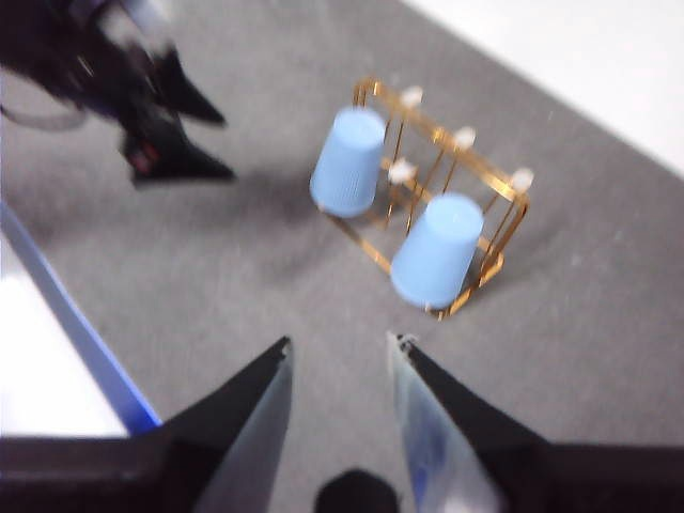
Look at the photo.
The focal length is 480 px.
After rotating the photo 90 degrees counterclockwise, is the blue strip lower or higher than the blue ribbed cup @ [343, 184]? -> Lower.
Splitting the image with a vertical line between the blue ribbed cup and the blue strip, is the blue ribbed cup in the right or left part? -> Right.
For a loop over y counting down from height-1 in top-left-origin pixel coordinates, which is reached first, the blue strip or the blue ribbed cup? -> The blue strip.
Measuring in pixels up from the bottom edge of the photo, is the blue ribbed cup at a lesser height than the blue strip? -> No.
